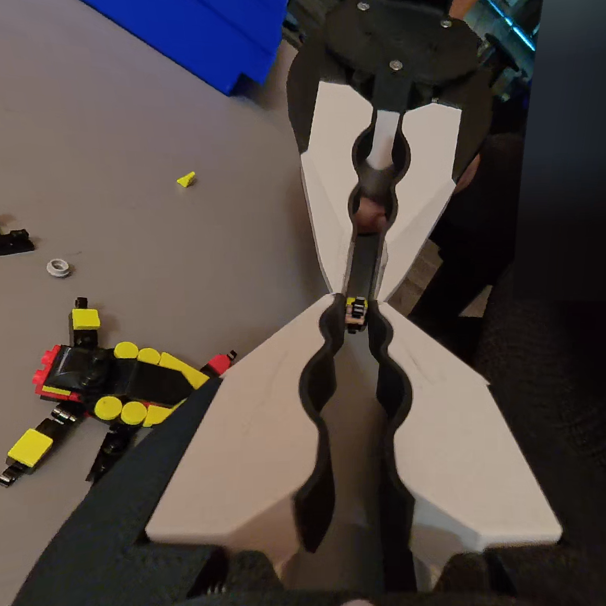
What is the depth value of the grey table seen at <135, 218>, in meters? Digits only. 0.241
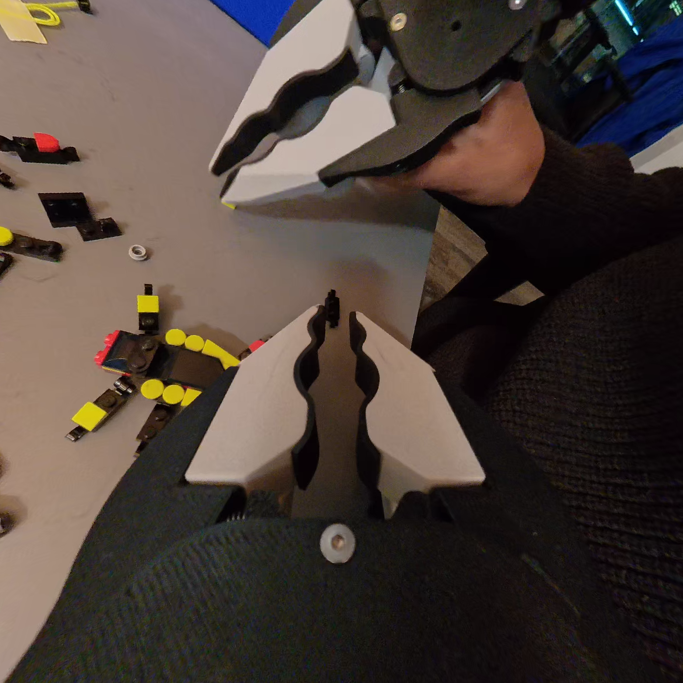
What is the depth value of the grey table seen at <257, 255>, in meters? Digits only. 0.190
